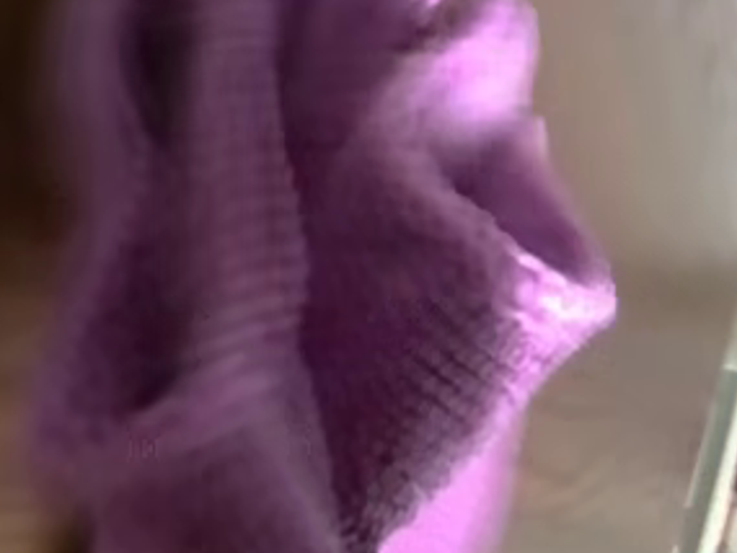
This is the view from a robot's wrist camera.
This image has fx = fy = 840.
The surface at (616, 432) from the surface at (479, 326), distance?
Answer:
Around 17.5 in, point to point.
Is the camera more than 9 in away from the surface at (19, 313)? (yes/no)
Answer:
no
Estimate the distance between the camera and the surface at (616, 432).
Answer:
Around 19.9 in.
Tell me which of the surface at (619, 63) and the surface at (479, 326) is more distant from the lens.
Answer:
It would be the surface at (619, 63).
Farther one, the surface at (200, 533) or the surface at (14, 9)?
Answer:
Farther: the surface at (14, 9)
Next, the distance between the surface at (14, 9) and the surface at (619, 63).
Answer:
It comes to 11.5 in.
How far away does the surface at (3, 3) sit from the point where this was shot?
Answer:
4.3 in from the camera.
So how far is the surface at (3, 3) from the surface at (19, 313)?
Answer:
Straight line: 1.8 in.
